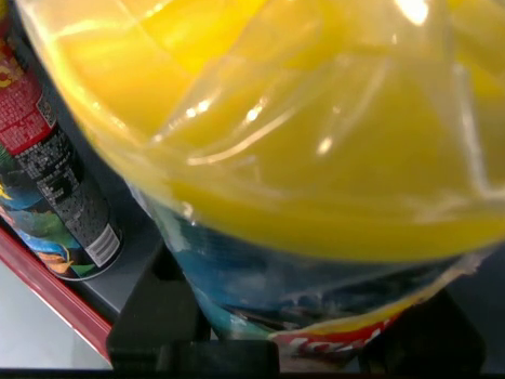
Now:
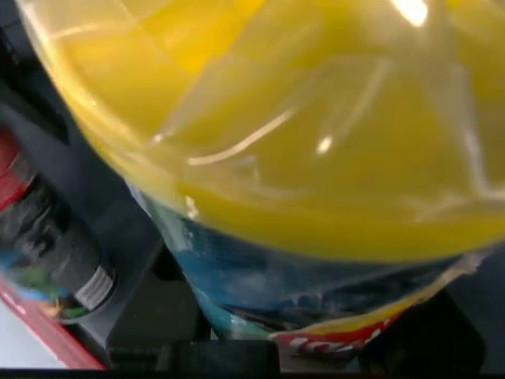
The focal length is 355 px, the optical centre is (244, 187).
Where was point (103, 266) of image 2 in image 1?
[111, 225]
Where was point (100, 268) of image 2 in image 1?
[108, 225]
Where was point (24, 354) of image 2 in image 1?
[28, 339]
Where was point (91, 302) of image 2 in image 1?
[99, 259]
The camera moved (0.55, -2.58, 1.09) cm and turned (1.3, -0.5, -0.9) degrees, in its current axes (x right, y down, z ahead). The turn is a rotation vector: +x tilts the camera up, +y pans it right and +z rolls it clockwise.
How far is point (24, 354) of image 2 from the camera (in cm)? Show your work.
In image 1: (28, 339)
Lens distortion: small
Without the rotation = (28, 339) rotated by (-1.3, 0.5, 0.9) degrees = (28, 344)
Shift in y = 344 − 354 = -10 px
Pixels from centre = 344 − 187 = 157 px
Depth = (focal length × move down − pixels from centre × move ahead) / shift = (355 × (-2.58) − 157 × 1.09) / (-10) = (-915.9 − 171.13) / (-10) = -1087.03 / (-10) = 108.7 cm
